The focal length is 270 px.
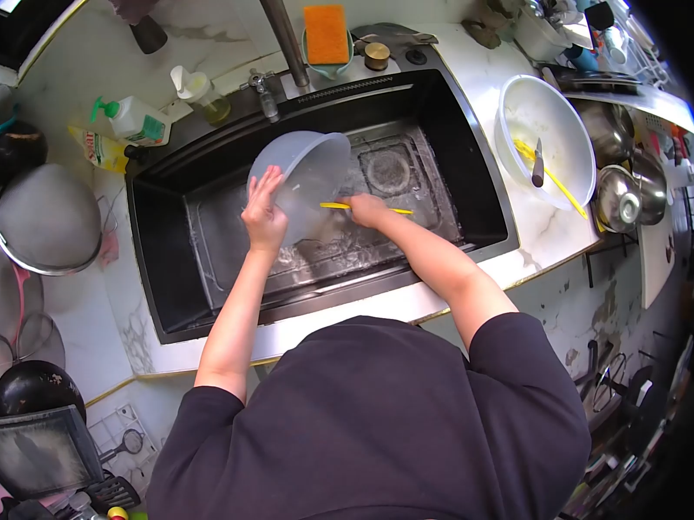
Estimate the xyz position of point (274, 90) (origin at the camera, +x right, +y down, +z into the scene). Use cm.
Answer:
(-13.0, -33.1, 42.6)

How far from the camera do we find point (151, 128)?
366mm

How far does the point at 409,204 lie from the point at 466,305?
14.54 inches

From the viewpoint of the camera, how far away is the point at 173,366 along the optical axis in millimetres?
449

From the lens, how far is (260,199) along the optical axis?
1.154 ft

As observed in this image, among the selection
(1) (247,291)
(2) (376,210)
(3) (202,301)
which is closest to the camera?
(1) (247,291)

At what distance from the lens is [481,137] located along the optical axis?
42.8 cm

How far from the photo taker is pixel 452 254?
1.180 feet

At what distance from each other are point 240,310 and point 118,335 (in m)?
0.432

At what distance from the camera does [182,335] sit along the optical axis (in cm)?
44.7

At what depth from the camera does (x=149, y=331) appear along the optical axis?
1.469ft

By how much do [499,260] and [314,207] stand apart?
425 millimetres

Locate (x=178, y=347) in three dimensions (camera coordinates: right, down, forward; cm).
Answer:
(-34.4, 18.4, 44.7)

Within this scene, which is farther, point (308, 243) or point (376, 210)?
point (308, 243)

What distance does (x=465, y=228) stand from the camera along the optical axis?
624 millimetres

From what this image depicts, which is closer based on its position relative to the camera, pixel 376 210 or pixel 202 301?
pixel 376 210

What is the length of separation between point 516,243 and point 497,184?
0.115 metres

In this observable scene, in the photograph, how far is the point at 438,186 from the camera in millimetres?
632

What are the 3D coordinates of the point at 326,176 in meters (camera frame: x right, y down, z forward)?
(-0.045, -0.190, 0.587)

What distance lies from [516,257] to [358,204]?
0.326 meters

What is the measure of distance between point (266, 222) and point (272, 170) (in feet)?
0.272

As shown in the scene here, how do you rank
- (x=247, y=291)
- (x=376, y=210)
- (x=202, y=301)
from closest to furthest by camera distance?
1. (x=247, y=291)
2. (x=376, y=210)
3. (x=202, y=301)
